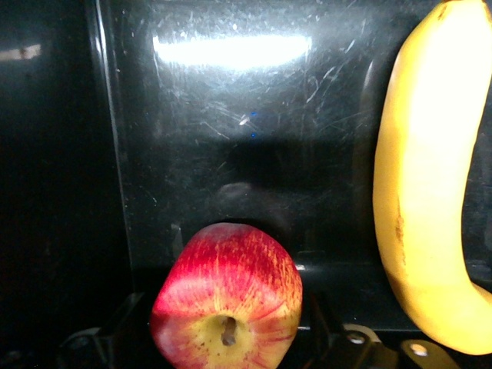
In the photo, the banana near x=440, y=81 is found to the right of the gripper.
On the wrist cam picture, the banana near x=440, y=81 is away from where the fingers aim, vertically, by 10.8 cm up.
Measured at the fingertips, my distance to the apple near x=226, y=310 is 5.2 cm.
